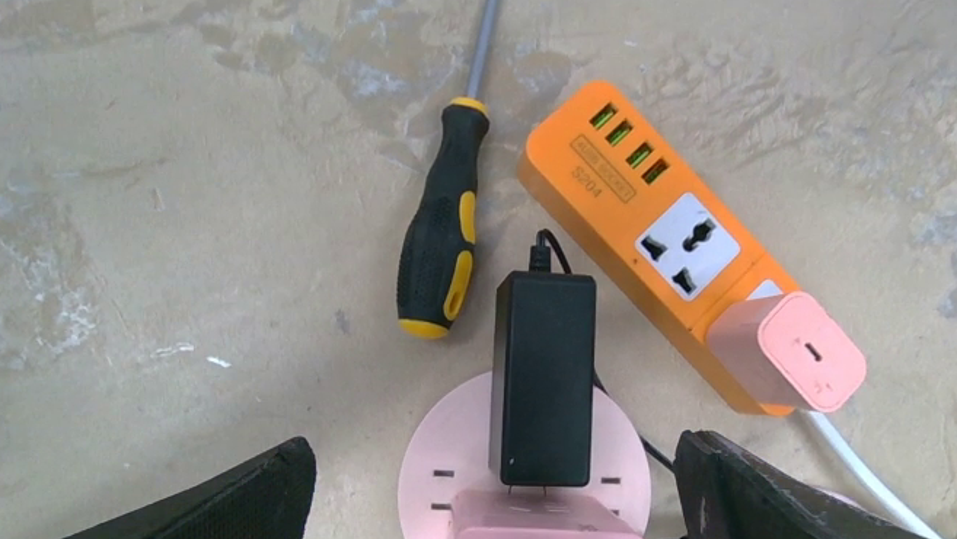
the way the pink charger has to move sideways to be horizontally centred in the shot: left.
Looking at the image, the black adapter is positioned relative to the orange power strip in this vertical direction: down.
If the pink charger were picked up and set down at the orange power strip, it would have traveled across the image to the left.
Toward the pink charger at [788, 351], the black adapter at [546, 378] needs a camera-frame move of 8.4 cm right, 0.8 cm up and 1.1 cm forward.
